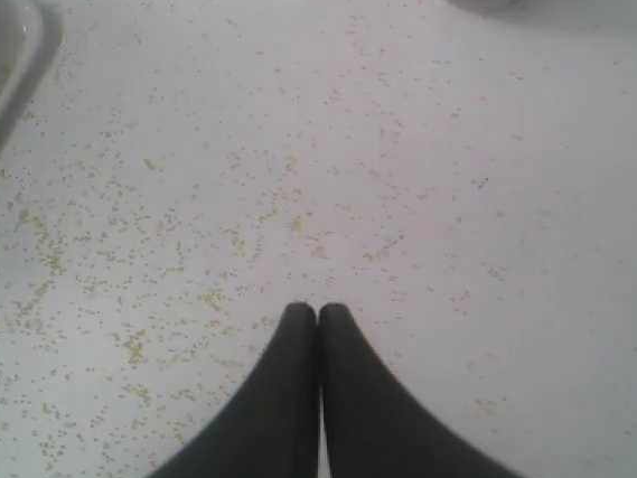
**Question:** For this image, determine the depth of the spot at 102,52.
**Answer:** approx. 37.0 centimeters

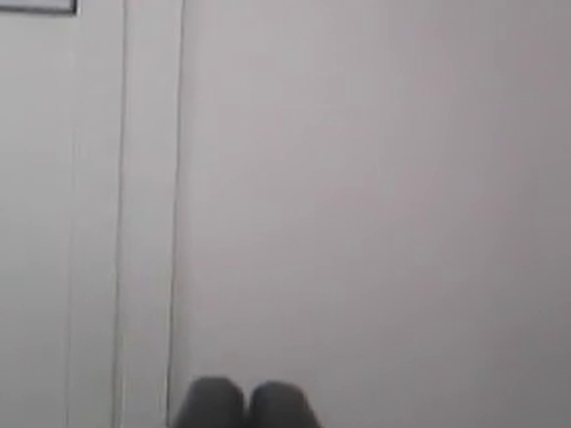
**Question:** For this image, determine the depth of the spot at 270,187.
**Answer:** approx. 111.1 centimeters

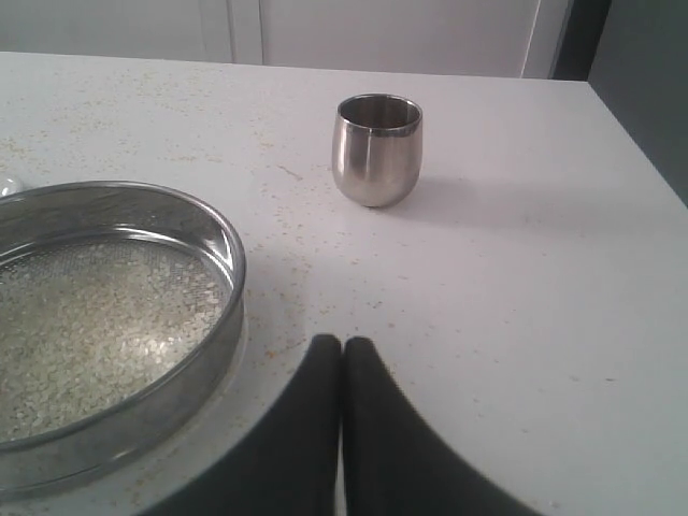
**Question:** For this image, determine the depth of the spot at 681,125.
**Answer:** approx. 50.4 centimeters

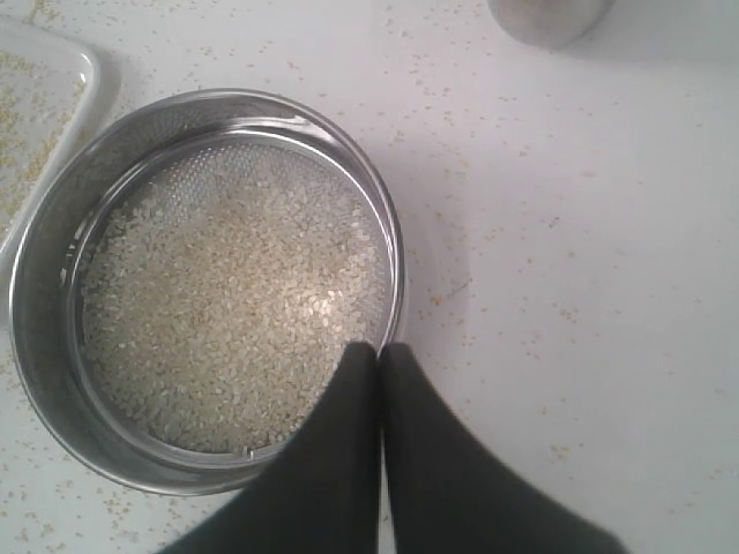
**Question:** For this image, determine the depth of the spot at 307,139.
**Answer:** approx. 34.0 centimeters

